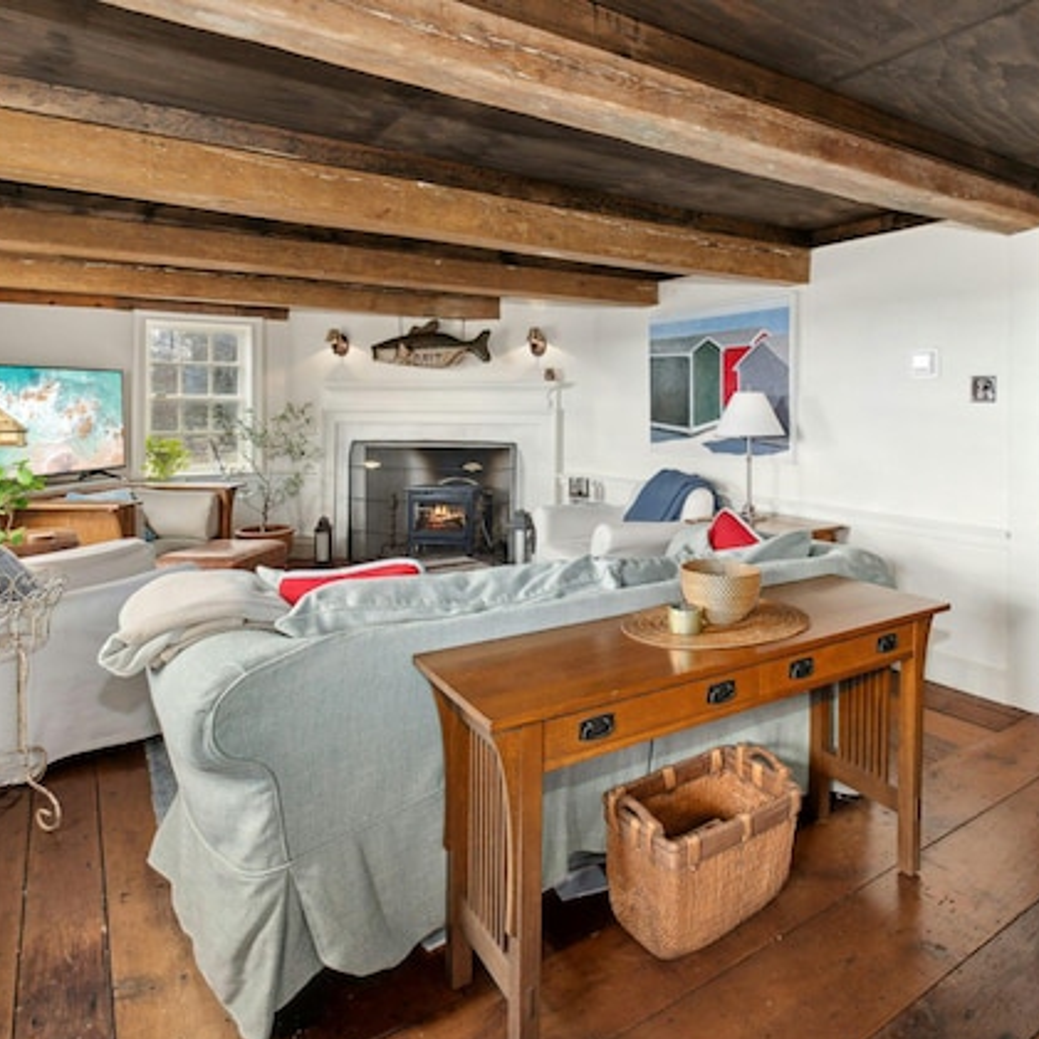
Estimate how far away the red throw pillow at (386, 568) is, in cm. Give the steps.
Opposite edges: (277, 594), (417, 561)
Actual size ≈ 35.8 cm
Size in the image = √((417 − 277)² + (594 − 561)²) = 144 px
Focal length ≈ 800 px
Distance from the camera = focal length × actual size ÷ size in the image = 800 × 35.8 ÷ 144 = 198.9 cm
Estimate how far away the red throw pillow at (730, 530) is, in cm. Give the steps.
Opposite edges: (707, 538), (760, 538)
Actual size ≈ 19.7 cm
Size in the image = 760 − 707 = 53 px
Distance from the camera = focal length × actual size ÷ size in the image = 800 × 19.7 ÷ 53 = 297.4 cm
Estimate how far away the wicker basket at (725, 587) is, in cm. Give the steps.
Opposite edges: (679, 584), (761, 584)
Actual size ≈ 19.0 cm
Size in the image = 761 − 679 = 82 px
Distance from the camera = focal length × actual size ÷ size in the image = 800 × 19.0 ÷ 82 = 185.4 cm
